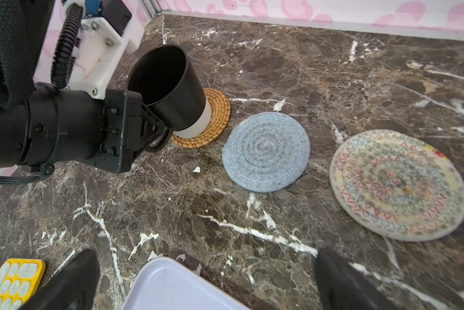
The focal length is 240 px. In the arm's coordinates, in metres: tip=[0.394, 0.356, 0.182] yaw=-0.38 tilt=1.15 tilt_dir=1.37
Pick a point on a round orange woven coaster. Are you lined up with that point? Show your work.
Round orange woven coaster: pixel (216, 120)
Going straight down, the gripper lands at: (269, 293)
Error right in the image ≈ -0.041 m
Error up in the image ≈ 0.202 m
Image right, in the arm's axes = (cos(yaw), sin(yaw)) = (cos(-0.38), sin(-0.38)) = (0.929, -0.371)
Image up, in the arm's axes = (-sin(yaw), cos(yaw)) = (0.371, 0.929)
Move = error right × image right + error up × image up = -0.041 × (0.929, -0.371) + 0.202 × (0.371, 0.929) = (0.037, 0.203) m
Target = tip + move = (0.394, 0.356) + (0.037, 0.203) = (0.431, 0.559) m
Length of the move = √(0.037² + 0.203²) = 0.206 m
Lined up (within 0.02 m)? 0.206 ≥ 0.02, so no
